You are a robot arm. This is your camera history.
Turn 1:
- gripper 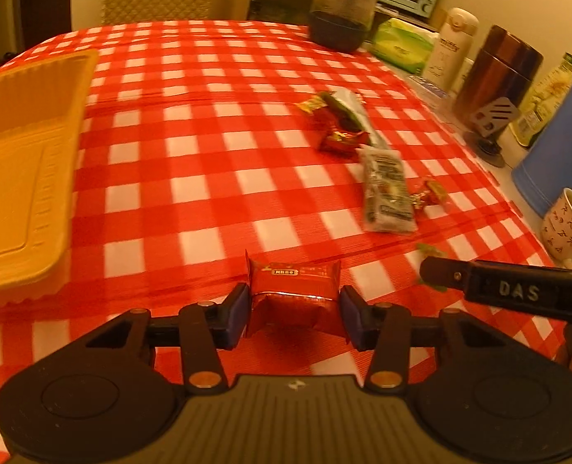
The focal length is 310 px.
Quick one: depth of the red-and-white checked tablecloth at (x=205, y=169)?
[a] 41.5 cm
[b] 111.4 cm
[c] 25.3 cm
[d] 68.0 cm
c
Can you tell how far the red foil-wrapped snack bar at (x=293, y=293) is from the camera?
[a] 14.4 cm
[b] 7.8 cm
a
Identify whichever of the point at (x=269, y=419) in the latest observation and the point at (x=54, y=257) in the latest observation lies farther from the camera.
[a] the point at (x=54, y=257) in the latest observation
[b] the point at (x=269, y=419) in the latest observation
a
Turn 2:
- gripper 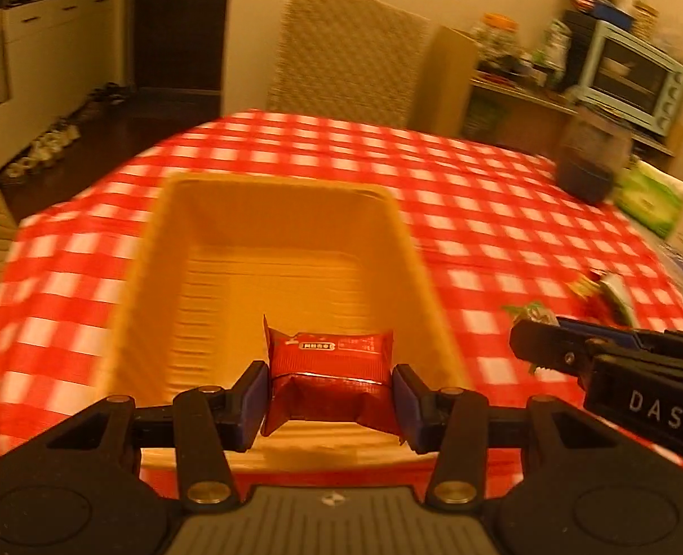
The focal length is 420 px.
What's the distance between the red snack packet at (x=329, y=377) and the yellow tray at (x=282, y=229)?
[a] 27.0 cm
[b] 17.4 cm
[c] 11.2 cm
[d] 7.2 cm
a
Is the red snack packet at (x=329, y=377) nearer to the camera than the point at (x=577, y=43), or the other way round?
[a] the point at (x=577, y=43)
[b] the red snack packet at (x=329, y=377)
b
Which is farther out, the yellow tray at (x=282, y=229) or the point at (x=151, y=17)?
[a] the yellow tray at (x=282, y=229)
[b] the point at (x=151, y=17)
b
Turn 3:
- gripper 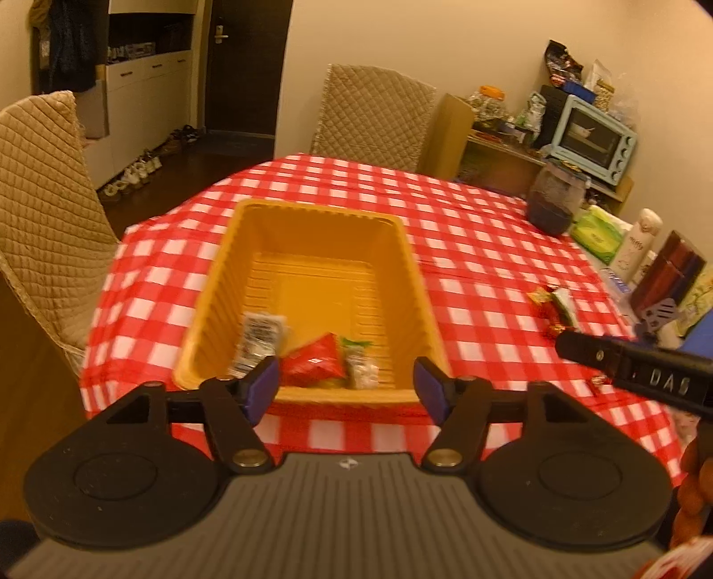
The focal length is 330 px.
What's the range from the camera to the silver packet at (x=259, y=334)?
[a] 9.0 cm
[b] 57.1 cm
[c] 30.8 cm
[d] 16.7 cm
c
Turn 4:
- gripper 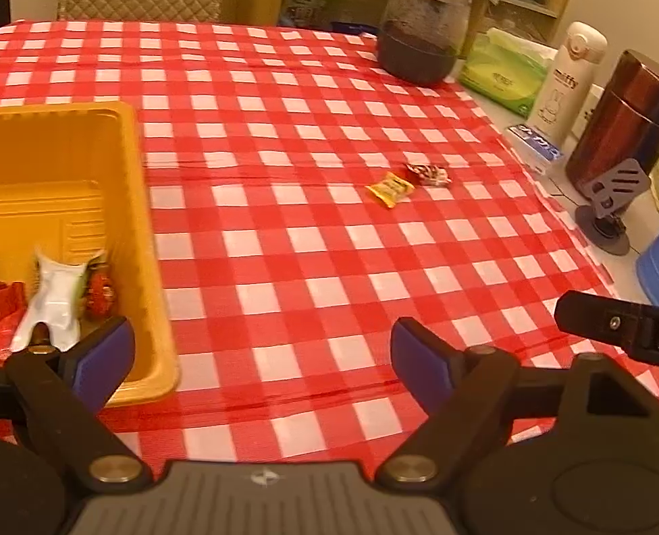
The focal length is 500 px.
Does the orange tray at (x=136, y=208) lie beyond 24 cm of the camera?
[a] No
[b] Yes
b
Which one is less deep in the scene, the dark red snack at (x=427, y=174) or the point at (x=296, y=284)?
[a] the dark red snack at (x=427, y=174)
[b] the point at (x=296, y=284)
b
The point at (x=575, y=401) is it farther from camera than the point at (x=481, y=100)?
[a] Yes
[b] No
b
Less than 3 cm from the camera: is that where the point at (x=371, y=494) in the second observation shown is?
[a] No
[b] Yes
a
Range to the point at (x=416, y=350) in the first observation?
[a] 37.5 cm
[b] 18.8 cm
b
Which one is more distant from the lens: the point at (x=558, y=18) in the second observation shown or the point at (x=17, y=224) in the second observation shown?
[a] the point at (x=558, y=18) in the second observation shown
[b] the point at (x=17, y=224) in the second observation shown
b
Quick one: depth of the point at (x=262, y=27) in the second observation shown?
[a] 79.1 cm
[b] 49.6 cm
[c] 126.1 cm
c
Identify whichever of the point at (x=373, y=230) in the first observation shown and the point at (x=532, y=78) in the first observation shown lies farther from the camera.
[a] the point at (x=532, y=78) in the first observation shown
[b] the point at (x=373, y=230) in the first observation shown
a
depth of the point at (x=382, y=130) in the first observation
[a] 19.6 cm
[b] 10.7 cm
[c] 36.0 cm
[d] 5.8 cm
c
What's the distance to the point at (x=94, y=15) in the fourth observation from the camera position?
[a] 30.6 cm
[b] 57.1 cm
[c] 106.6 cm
c
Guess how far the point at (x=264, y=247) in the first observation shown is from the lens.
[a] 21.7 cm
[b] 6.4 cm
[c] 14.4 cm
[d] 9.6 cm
a
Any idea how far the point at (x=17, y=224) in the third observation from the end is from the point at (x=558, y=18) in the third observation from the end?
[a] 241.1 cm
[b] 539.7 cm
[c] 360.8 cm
a
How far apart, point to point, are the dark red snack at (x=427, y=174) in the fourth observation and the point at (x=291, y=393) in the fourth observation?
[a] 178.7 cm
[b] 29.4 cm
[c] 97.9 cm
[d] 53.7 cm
b
